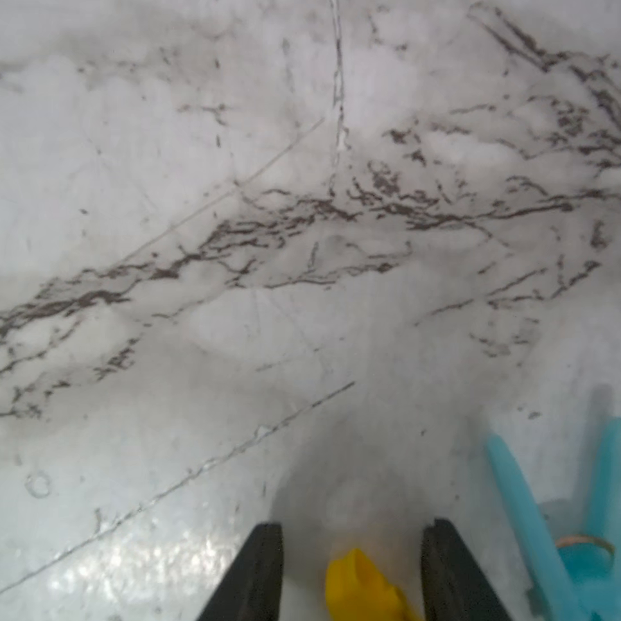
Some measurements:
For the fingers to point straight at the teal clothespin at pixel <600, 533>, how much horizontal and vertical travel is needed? About 0.053 m to the right and 0.005 m up.
